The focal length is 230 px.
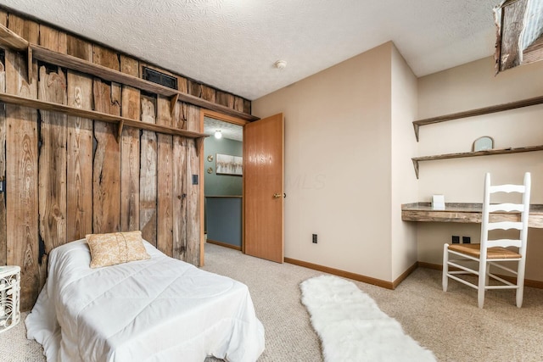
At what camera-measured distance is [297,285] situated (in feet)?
8.00

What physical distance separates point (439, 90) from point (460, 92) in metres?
0.24

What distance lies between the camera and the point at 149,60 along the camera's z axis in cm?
260

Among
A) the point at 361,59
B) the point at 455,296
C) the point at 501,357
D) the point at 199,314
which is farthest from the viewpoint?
the point at 361,59

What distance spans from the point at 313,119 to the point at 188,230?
7.27 ft

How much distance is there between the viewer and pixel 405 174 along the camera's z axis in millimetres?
2695

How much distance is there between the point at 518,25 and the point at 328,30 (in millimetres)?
1695

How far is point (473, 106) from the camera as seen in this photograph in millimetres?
2773

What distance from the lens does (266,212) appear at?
11.0 ft

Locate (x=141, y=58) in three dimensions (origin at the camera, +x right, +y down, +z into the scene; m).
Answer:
(-1.48, -1.38, 2.55)

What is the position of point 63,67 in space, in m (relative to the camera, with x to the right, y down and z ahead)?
(-1.92, -1.05, 2.08)

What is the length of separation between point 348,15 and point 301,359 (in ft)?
8.75

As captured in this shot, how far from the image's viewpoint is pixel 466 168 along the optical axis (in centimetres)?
278

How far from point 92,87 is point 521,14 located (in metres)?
3.03

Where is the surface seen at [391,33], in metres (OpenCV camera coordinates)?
(1.19, -1.47, 2.24)

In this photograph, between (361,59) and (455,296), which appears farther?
(361,59)

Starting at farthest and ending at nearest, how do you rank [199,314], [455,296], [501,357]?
[455,296] → [501,357] → [199,314]

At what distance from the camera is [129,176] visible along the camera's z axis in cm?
248

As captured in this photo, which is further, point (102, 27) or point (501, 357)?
point (102, 27)

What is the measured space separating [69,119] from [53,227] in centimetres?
101

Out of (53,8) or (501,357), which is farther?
(53,8)

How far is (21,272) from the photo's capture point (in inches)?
73.5

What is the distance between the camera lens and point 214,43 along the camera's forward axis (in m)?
2.34
